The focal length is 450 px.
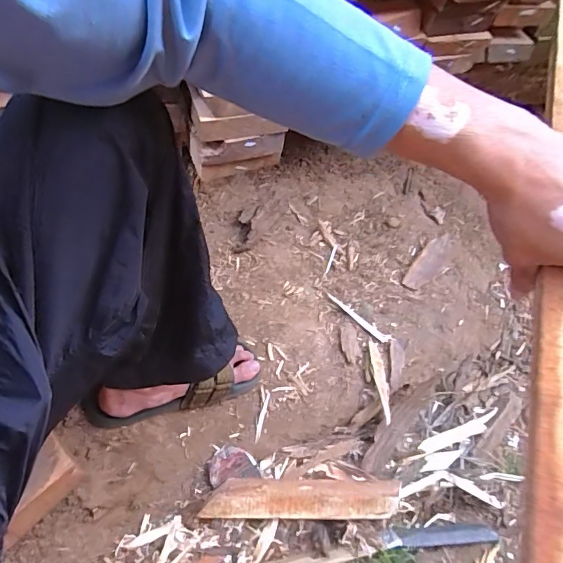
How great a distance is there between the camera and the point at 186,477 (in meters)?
0.67

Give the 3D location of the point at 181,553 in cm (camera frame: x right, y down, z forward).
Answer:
(-15.0, 40.3, 63.7)

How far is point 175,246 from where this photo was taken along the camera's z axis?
0.44 m

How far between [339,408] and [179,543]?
320 mm

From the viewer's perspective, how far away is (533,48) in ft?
2.84

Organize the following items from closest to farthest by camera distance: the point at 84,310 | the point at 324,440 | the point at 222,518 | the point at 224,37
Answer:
the point at 224,37, the point at 84,310, the point at 222,518, the point at 324,440

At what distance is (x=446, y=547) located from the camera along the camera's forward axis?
2.339 feet

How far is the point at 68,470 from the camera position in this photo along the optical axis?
0.53 meters

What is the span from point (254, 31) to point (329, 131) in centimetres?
8.1

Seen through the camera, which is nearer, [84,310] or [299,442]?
[84,310]

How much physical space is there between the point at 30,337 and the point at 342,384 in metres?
0.52

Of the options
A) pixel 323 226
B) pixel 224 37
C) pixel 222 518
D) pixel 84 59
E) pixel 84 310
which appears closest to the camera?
pixel 84 59

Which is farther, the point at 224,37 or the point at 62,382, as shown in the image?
the point at 62,382

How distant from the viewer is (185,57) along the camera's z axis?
0.897 ft

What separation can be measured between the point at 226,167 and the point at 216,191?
26.4 centimetres

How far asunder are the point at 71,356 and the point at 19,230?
126mm

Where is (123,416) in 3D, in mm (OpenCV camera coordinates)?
(-229, 194, 619)

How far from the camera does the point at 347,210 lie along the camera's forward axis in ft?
3.06

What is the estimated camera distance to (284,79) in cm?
29.0

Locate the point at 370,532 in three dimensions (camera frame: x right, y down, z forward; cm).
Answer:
(13.6, 39.4, 69.7)

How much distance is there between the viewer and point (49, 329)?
0.36 metres

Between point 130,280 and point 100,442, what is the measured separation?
38.1cm
